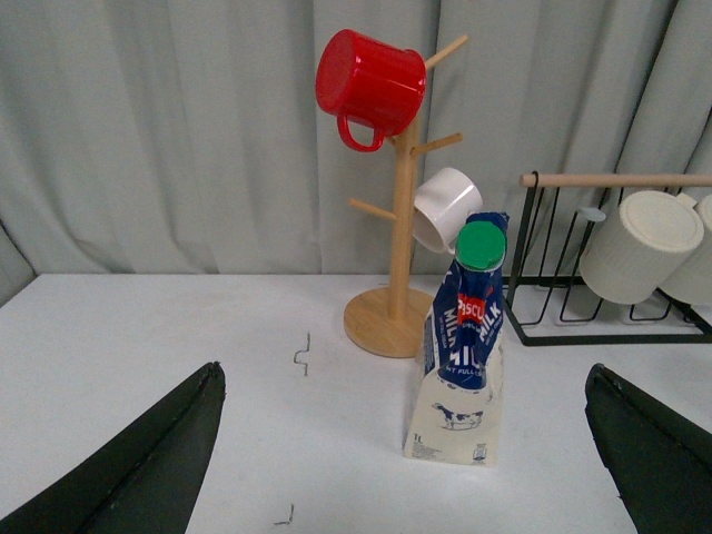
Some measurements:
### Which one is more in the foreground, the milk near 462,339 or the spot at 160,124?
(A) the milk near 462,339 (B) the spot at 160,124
(A) the milk near 462,339

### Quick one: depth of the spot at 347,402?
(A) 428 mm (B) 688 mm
(A) 428 mm

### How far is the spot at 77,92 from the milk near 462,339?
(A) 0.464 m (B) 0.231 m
(A) 0.464 m

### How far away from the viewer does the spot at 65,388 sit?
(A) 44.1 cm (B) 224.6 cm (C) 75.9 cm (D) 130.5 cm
(A) 44.1 cm

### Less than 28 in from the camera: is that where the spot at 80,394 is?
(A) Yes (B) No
(A) Yes

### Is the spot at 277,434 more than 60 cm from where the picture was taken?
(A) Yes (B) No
(B) No

